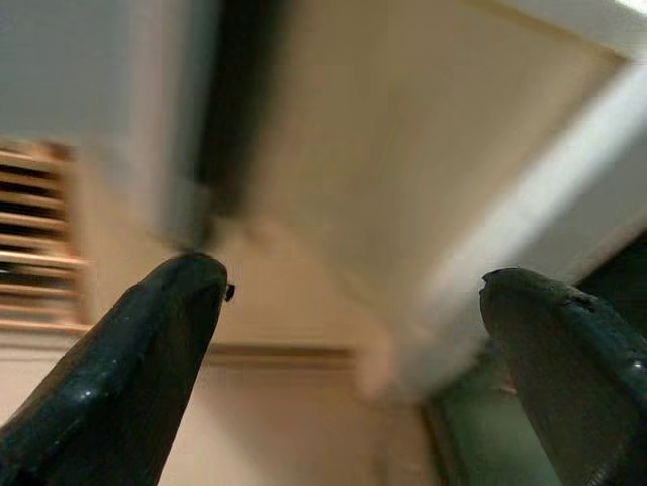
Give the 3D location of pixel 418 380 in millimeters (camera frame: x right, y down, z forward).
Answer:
(204, 299, 867)

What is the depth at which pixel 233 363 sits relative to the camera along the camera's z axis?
847mm

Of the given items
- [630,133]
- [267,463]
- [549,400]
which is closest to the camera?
[549,400]

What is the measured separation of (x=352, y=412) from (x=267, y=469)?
202 millimetres

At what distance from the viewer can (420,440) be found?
85.5 cm

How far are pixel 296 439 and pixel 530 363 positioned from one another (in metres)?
0.810

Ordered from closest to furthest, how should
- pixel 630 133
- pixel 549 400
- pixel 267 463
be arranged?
1. pixel 549 400
2. pixel 630 133
3. pixel 267 463

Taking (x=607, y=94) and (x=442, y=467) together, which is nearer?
(x=607, y=94)

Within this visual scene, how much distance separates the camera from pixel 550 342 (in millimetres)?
75

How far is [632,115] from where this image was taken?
44.1cm

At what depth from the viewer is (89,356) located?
0.060 m

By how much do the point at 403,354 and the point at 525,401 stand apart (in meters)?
0.743

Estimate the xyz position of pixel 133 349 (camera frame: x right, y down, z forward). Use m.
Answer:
(-0.028, 0.017, 0.062)

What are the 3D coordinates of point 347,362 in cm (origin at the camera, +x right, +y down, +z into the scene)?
(5.8, 27.8, 91.8)

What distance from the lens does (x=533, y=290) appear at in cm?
8.2

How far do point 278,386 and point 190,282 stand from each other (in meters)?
0.825

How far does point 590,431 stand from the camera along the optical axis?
66 mm

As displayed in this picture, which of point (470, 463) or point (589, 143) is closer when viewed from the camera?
point (589, 143)

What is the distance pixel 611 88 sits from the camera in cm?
44.8

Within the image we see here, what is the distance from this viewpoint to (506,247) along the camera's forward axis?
586mm

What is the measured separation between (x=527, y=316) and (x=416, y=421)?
899mm

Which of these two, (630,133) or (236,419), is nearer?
(630,133)

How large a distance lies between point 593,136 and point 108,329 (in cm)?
55.9
